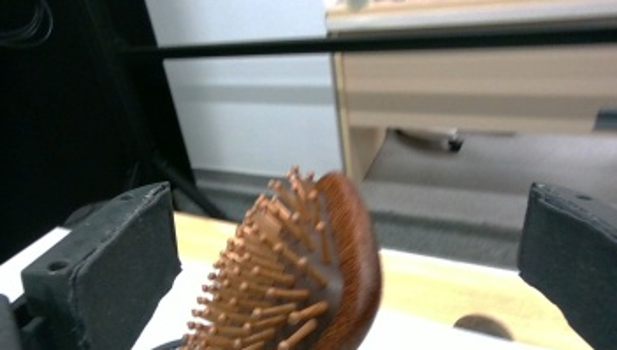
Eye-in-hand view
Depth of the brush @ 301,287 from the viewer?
12.0 cm.
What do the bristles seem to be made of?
Wood
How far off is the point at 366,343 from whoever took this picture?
31.7 cm.
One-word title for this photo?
Hairbrush
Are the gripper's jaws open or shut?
The gripper's jaws are open.
